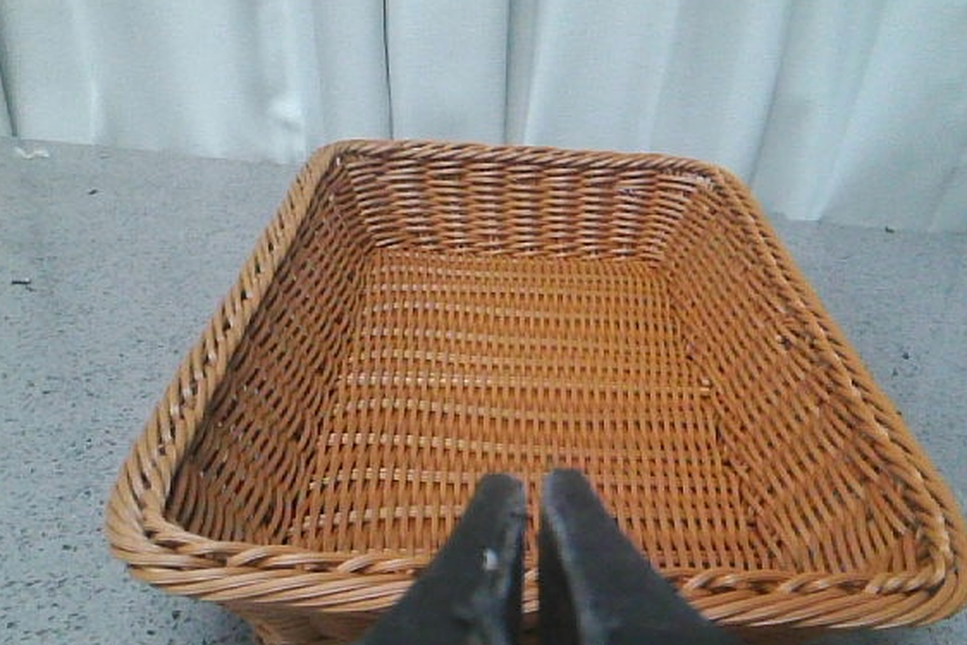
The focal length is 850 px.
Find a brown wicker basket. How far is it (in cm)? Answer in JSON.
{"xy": [448, 315], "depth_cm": 43.0}
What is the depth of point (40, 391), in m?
0.37
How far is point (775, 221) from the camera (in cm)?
62.1
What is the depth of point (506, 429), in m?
0.36
